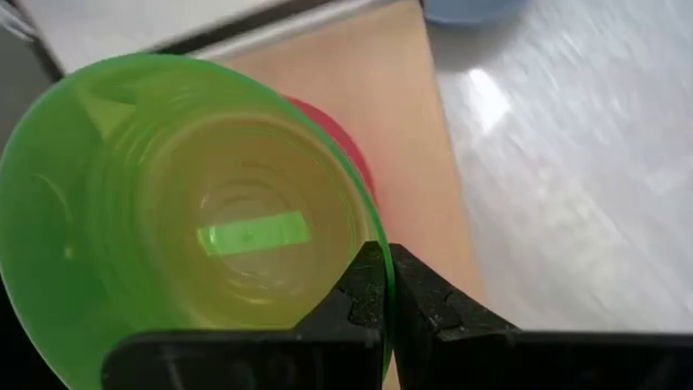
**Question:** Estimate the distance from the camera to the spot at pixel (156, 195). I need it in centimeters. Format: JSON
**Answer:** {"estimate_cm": 14.2}

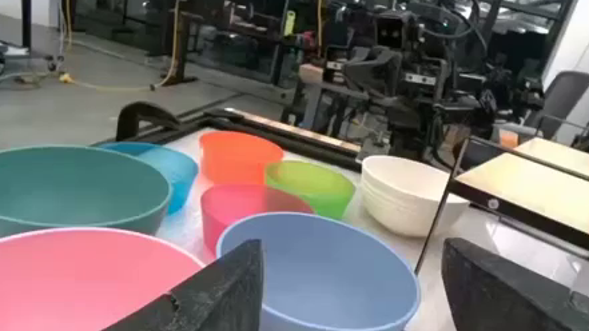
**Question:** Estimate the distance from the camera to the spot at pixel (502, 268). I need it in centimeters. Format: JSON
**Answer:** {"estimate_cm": 8.2}

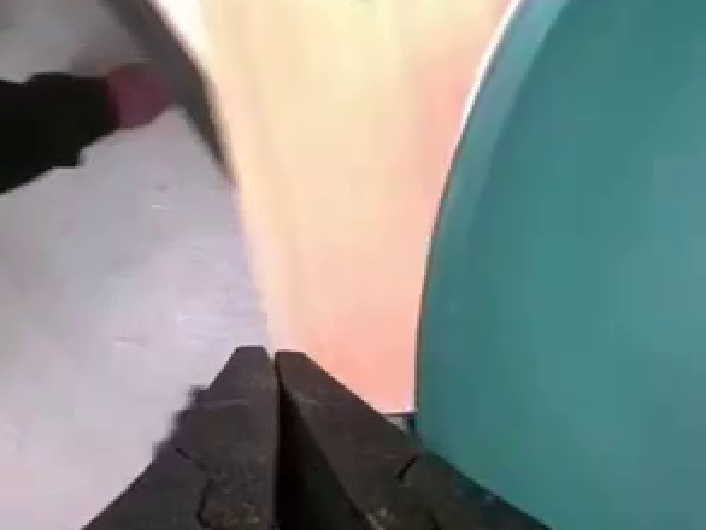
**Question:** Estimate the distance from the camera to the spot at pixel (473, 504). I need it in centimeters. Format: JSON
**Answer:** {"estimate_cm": 6.6}

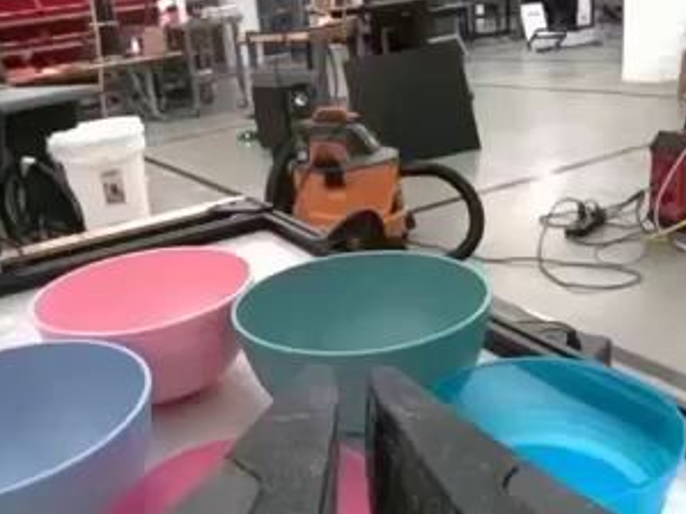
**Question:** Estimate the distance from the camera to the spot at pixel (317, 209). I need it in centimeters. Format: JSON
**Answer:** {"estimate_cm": 256.8}

